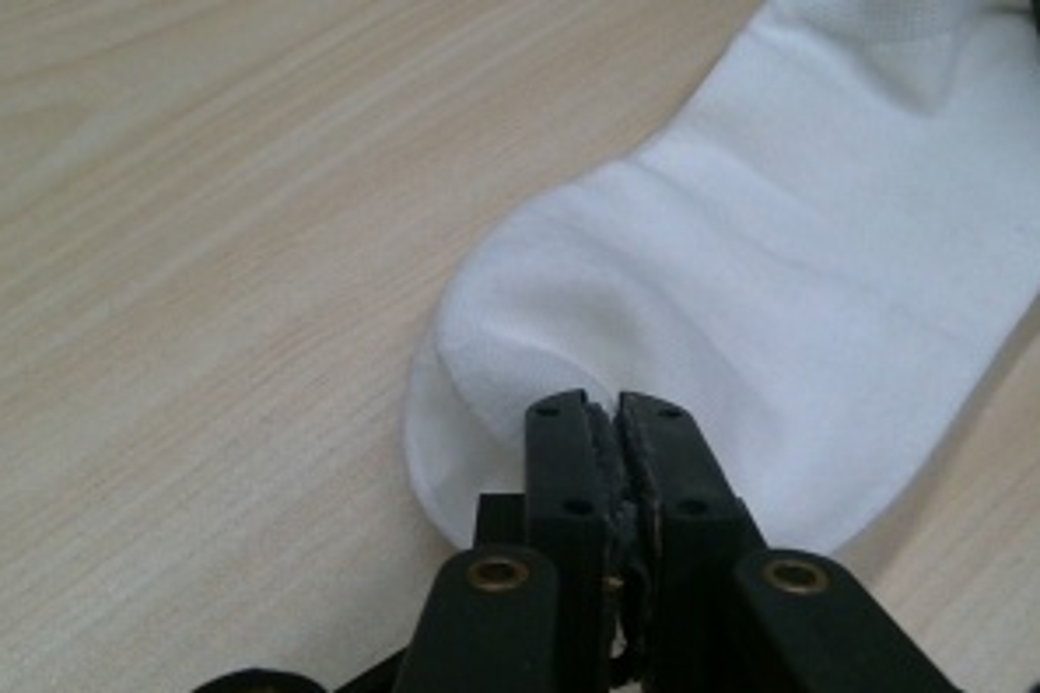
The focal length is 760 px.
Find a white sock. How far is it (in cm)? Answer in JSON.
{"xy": [782, 274], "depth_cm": 14.7}
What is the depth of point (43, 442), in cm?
12.9
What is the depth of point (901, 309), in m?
0.145
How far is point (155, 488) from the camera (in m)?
0.127
